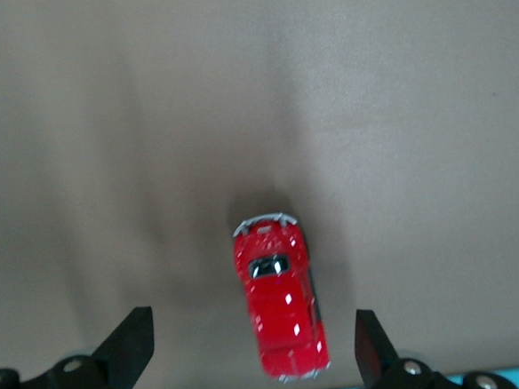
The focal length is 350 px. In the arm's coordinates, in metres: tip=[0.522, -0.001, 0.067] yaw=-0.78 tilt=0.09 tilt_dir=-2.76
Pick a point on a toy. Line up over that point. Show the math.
Toy: at (271, 250)
Spot straight below the gripper: (262, 286)
Offset right in the picture ~ 0.005 m
Offset up in the picture ~ 0.019 m
Picture right, in the arm's axes = (cos(yaw), sin(yaw)) = (cos(-0.78), sin(-0.78)) = (0.711, -0.703)
Picture up, in the arm's axes = (-sin(yaw), cos(yaw)) = (0.703, 0.711)
Move = offset right * picture right + offset up * picture up = 0.005 * (0.711, -0.703) + 0.019 * (0.703, 0.711) = (0.017, 0.010) m
New position = tip + move = (0.522, -0.001) + (0.017, 0.010) = (0.539, 0.009) m
Distance to move = sqrt(0.017**2 + 0.010**2) = 0.01972 m
Lined up before moving (within 0.02 m)? 0.01972 < 0.02, so yes
